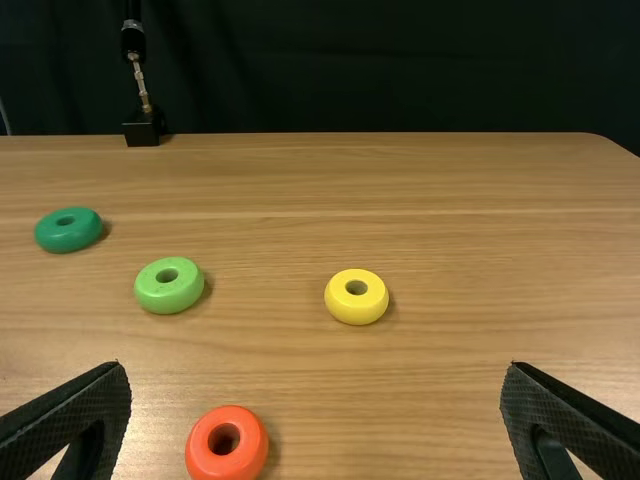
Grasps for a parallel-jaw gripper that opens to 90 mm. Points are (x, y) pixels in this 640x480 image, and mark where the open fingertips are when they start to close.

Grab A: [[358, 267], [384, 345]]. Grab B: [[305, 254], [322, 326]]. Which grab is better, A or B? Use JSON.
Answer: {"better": "A", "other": "slips"}

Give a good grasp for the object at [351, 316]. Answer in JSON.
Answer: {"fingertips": [[312, 298], [400, 308]]}

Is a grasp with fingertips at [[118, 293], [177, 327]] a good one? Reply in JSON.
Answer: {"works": false, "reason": "slips"}

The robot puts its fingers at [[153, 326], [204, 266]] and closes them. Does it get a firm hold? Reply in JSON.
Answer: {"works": true}

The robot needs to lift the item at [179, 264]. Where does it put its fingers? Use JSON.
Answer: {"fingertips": [[123, 306], [217, 277]]}

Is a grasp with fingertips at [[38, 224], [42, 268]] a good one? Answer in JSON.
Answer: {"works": false, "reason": "slips"}

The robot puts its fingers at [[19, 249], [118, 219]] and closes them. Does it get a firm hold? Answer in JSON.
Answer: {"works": true}

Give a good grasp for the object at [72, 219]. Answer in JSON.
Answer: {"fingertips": [[26, 249], [113, 221]]}

